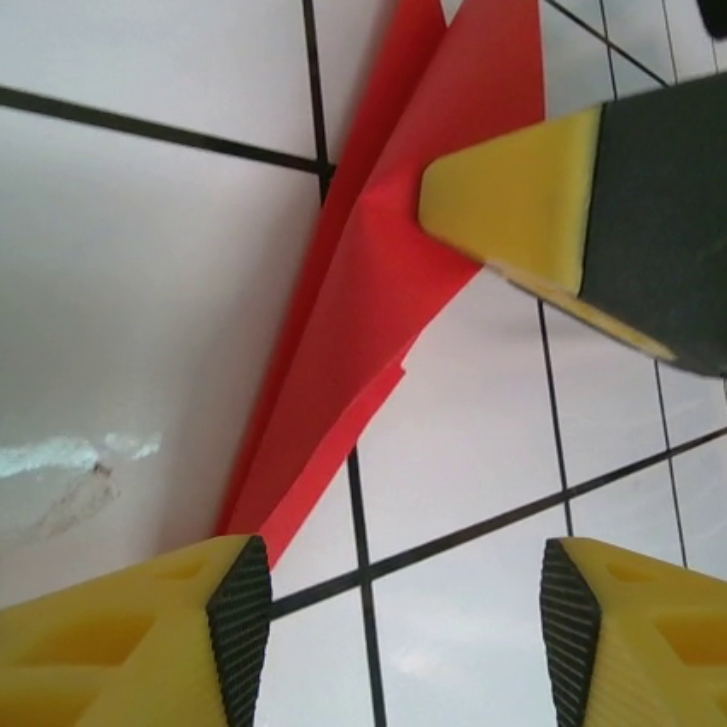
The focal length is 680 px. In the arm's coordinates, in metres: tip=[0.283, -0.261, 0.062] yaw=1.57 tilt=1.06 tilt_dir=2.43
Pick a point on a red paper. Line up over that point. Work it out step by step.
Red paper: at (378, 279)
Where the gripper would land: (188, 549)
Offset right in the picture ~ 0.023 m
Offset up in the picture ~ 0.054 m
Picture right, in the arm's axes = (cos(yaw), sin(yaw)) = (cos(1.57), sin(1.57)) = (0.001, 1.000)
Picture up, in the arm's axes = (-sin(yaw), cos(yaw)) = (-1.000, 0.001)
Move = offset right * picture right + offset up * picture up = 0.023 * (0.001, 1.000) + 0.054 * (-1.000, 0.001) = (-0.054, 0.023) m
Target = tip + move = (0.283, -0.261) + (-0.054, 0.023) = (0.229, -0.238) m
Distance to move = sqrt((-0.054)**2 + 0.023**2) = 0.059 m
Lined up already (within 0.02 m)? 0.059 >= 0.02, so no
